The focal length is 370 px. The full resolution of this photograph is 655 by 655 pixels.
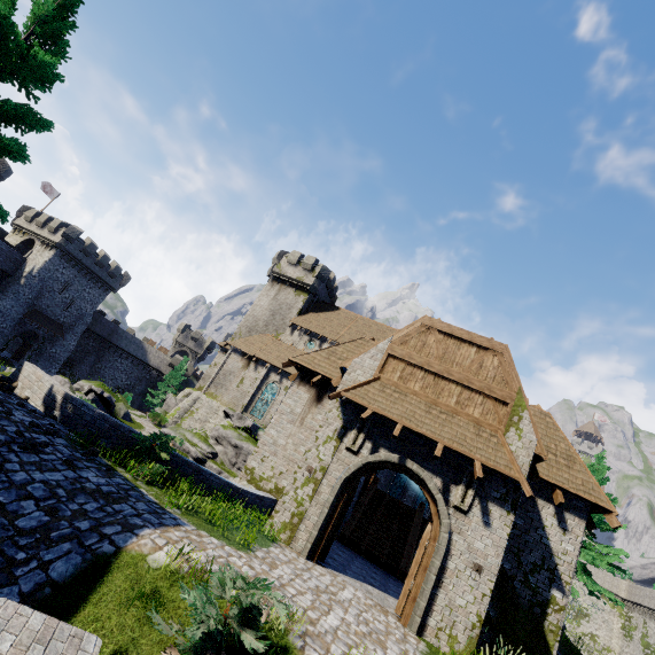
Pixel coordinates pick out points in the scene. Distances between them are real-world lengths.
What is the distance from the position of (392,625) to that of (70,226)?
170ft

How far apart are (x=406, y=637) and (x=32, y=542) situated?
28.4 ft

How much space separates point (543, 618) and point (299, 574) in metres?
8.65

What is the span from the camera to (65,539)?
564 centimetres

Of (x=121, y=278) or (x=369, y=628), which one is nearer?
(x=369, y=628)

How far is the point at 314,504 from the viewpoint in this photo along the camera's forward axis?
1177 cm

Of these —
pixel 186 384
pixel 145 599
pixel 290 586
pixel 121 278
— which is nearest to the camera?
pixel 145 599

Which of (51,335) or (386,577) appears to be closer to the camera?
(386,577)

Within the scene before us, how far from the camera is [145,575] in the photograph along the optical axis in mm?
5659

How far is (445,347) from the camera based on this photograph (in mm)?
13512

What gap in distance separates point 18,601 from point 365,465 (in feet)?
29.5

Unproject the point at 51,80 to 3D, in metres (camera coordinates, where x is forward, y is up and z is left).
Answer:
(9.11, 6.34, 7.11)

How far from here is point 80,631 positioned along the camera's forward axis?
133 inches

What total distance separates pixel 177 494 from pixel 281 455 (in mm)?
6830

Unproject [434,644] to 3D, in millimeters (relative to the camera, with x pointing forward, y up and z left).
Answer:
(9830, -8270, -2774)

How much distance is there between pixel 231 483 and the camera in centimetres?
1208

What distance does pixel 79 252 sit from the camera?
45.8 metres

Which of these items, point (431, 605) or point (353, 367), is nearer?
point (431, 605)

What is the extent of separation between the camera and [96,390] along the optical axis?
22.9 m

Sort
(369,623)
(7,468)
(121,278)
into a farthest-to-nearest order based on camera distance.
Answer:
(121,278), (369,623), (7,468)

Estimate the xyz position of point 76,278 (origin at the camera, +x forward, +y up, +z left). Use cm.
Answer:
(4715, 649, 3306)

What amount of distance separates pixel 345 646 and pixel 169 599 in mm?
3351

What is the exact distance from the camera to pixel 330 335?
40958 mm
